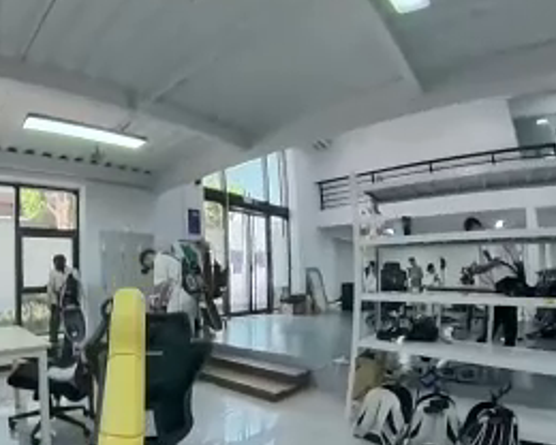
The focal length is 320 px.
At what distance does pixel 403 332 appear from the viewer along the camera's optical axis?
269.7cm

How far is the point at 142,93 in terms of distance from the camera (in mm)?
2821

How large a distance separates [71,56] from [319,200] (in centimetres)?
644.3

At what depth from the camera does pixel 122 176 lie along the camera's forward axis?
4513mm

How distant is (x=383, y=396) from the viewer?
2.182m

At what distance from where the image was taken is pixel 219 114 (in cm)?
348.7

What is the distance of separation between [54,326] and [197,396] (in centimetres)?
205.0

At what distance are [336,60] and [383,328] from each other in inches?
86.23

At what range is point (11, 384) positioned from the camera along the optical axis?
1463 millimetres

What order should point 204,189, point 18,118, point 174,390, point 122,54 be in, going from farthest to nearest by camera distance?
point 204,189, point 18,118, point 122,54, point 174,390

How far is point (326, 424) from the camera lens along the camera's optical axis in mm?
2413

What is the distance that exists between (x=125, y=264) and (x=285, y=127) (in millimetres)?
2603

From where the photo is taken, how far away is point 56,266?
130.42 inches

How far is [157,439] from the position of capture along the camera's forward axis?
1217 millimetres

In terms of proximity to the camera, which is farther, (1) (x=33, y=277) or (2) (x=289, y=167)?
(2) (x=289, y=167)

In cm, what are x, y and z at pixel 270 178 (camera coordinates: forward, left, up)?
(697.0, 13.7, 88.2)

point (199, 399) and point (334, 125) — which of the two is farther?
point (334, 125)

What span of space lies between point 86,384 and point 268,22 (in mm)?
2797

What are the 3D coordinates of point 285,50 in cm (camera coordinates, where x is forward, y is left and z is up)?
(263.5, -13.5, 133.7)

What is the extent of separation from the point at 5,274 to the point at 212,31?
368.9 cm

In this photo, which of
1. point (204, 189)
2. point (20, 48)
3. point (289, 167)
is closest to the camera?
point (20, 48)

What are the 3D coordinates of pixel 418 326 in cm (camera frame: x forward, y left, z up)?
(269.4, -116.3, -76.2)
